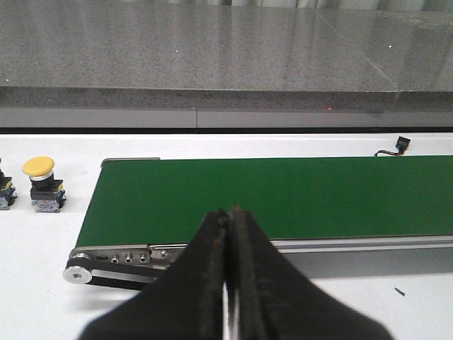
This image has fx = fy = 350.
Input: Should the end effector go left or right so it's aligned with the yellow button? Tell me briefly.
Output: The yellow button lies to the gripper's left.
Input: Still short of the yellow button after the jaws advance 69 cm straight ahead? Write 1 for yes and 0 for no.
Output: 0
